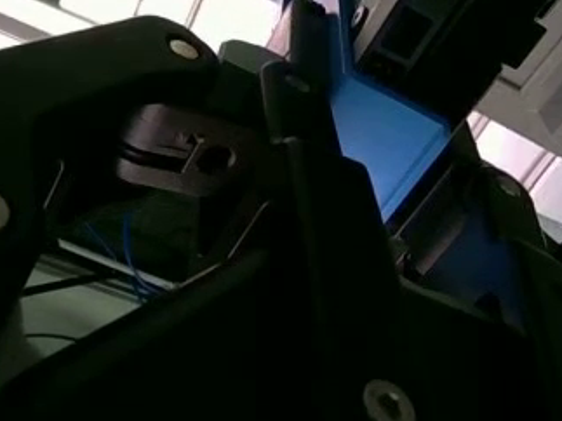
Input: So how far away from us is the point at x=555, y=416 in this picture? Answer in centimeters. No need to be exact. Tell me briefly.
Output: Roughly 8 cm from the viewpoint.
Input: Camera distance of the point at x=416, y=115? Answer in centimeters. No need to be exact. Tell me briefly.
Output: The point at x=416, y=115 sits about 13 cm away.
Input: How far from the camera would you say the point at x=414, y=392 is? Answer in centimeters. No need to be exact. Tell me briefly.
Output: It's roughly 7 cm from the lens.
